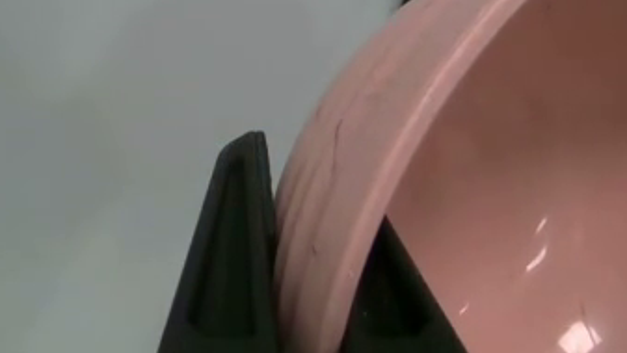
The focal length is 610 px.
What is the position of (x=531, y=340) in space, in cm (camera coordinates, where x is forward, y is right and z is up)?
(16.6, 5.7, -4.4)

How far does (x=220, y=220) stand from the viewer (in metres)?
0.09

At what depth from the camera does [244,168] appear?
105mm

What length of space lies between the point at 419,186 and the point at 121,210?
0.18m

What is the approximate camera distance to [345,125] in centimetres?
9.0

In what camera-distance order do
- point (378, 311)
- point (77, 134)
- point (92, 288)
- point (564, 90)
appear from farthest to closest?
point (92, 288)
point (77, 134)
point (564, 90)
point (378, 311)

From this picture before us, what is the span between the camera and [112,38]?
0.23 metres

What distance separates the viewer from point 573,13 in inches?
5.26

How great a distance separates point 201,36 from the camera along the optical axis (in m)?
0.26

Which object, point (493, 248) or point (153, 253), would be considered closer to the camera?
point (493, 248)

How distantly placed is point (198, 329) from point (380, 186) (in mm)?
30

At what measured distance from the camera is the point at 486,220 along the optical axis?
0.16m

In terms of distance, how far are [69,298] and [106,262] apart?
0.085 ft

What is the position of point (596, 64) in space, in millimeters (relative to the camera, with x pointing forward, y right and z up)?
(144, 62, 25)

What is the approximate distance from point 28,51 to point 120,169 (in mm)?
77

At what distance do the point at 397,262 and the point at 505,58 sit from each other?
0.07 m

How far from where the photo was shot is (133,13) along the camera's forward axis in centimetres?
23.0

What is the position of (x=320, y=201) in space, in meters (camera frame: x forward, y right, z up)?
(0.084, 0.001, -0.004)

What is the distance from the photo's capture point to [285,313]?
8.3 centimetres

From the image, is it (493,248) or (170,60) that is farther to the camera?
(170,60)

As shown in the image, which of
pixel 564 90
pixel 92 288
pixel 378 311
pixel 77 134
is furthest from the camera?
pixel 92 288

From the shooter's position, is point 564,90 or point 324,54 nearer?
point 564,90
